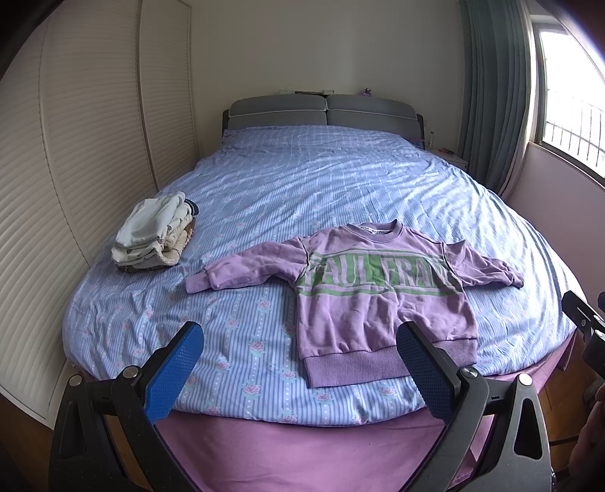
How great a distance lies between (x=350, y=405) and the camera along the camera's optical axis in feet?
0.934

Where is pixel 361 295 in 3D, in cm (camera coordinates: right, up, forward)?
(11.9, -7.3, 42.9)

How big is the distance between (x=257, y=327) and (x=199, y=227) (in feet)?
1.286

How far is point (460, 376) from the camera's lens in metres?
0.061

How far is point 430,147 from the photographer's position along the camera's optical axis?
2.050 m

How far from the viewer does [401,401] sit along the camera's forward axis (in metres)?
0.279

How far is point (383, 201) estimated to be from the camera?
711mm

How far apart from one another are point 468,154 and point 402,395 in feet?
8.475

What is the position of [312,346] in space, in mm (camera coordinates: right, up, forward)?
(21, -145, 359)

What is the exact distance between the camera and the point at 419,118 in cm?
176.7

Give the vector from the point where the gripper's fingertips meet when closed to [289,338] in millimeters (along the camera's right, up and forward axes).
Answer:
(-17, -101, 246)

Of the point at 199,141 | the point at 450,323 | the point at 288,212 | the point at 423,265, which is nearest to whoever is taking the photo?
the point at 450,323

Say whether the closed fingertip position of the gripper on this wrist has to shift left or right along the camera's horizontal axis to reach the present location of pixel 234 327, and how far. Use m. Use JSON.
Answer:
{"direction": "left", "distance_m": 0.113}

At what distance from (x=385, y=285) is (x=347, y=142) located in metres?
1.292

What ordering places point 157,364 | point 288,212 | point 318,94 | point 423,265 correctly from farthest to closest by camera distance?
point 318,94 → point 288,212 → point 423,265 → point 157,364

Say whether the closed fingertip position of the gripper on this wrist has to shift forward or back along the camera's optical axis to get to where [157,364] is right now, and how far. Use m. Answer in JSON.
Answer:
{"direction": "back", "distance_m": 0.058}

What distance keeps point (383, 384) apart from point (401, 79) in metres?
2.616

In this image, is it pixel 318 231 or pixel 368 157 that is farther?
pixel 368 157

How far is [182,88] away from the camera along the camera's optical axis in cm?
164.7

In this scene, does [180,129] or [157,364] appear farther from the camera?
[180,129]

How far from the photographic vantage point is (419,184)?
0.865 m

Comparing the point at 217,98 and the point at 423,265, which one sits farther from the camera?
the point at 217,98

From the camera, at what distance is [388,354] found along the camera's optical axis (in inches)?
13.49

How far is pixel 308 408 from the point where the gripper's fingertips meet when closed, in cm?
23.6

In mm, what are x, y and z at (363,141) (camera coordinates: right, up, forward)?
(453, 814, 1452)

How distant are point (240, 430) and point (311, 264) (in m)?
0.345

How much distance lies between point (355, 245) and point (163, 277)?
18.09 inches
